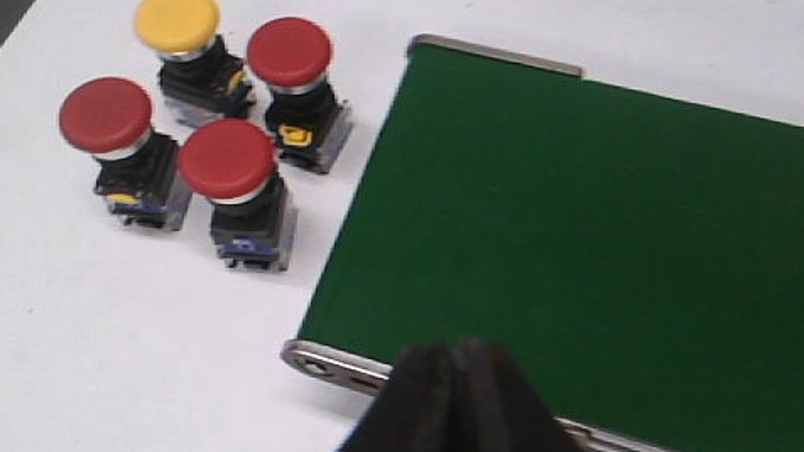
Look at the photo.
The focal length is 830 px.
How wide must the gripper open to fit around the red button at column 289, row 53? Roughly is fine. Say it as you would aloud.
=> Four centimetres
Estimate the camera's range to the red button at column 289, row 53. Roughly is fine. Say it as you would aloud.
=> Thirty-six centimetres
